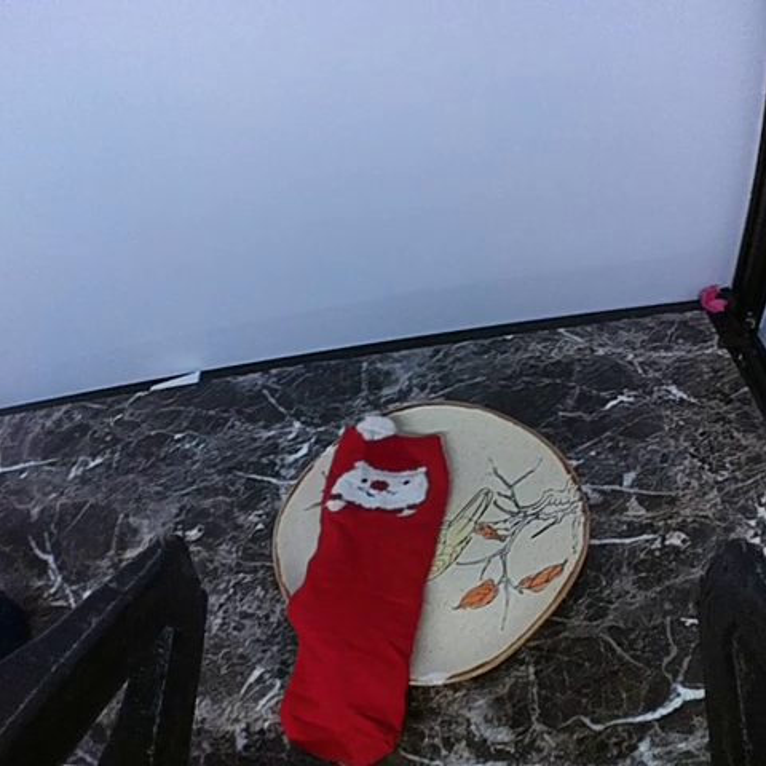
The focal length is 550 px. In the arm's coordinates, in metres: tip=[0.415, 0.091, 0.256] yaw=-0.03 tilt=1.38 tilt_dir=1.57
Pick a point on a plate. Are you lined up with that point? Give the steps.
Plate: pixel (516, 551)
Spot straight below the gripper: (504, 751)
Offset right in the image ≈ 0.011 m
Offset up in the image ≈ 0.122 m
Image right, in the arm's axes = (cos(yaw), sin(yaw)) = (cos(-0.03), sin(-0.03)) = (1.000, -0.030)
Image up, in the arm's axes = (-sin(yaw), cos(yaw)) = (0.030, 1.000)
Move = offset right × image right + offset up × image up = 0.011 × (1.000, -0.030) + 0.122 × (0.030, 1.000) = (0.015, 0.122) m
Goal = tip + move = (0.415, 0.091) + (0.015, 0.122) = (0.430, 0.213) m
Length of the move = √(0.015² + 0.122²) = 0.123 m
Lined up (within 0.02 m)? 0.123 ≥ 0.02, so no
